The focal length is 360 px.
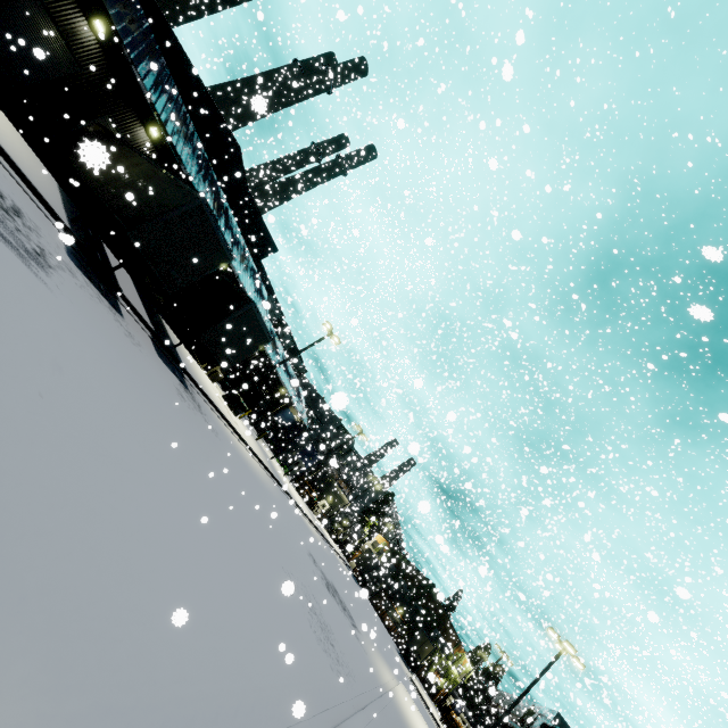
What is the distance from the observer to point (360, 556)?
176ft

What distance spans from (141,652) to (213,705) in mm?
1472

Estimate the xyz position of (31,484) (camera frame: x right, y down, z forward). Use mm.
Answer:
(-3706, 1337, 4055)

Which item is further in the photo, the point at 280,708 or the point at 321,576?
the point at 321,576

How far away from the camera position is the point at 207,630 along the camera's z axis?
226 inches

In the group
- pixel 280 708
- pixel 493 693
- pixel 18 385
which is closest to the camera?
pixel 18 385

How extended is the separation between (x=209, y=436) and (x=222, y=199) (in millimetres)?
18162

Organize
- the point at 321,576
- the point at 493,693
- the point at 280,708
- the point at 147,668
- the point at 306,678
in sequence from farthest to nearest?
the point at 321,576 → the point at 493,693 → the point at 306,678 → the point at 280,708 → the point at 147,668

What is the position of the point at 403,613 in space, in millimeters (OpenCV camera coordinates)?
(6607, 42035, 61281)

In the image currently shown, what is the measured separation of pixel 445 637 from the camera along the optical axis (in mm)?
58531

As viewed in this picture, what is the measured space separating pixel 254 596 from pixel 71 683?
6.30 meters

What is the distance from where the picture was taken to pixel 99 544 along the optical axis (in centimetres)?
453

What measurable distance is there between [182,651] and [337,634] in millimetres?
13521

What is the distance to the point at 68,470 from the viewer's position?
15.9 ft

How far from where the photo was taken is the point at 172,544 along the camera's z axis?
636cm

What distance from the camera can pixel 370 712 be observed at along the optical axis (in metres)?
11.3

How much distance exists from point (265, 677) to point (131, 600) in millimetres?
3769

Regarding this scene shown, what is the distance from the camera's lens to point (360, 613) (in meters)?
30.6

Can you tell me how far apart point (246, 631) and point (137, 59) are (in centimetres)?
2338

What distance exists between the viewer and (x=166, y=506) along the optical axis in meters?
7.07

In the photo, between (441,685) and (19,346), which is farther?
(441,685)

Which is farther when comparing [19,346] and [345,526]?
[345,526]

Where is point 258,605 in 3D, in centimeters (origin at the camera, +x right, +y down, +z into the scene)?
(-250, 573, 863)
